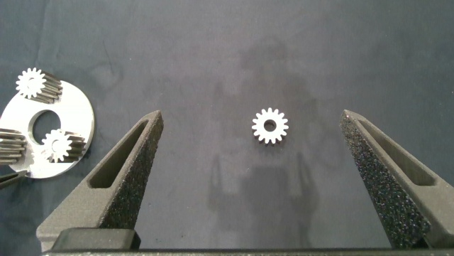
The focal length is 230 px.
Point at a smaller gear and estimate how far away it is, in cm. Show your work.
Position in the image: (270, 126)
Edges: (268, 143), (272, 109)
Span in the image = sqrt((272 - 268)^2 + (143 - 109)^2) = 34 px
Actual span: about 4.0 cm
Distance from the camera = focal length * actual span / span in the image = 230 * 4.0 / 34 = 27.1 cm
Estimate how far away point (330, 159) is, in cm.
27.9
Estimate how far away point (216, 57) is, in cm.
31.6
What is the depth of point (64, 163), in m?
0.30
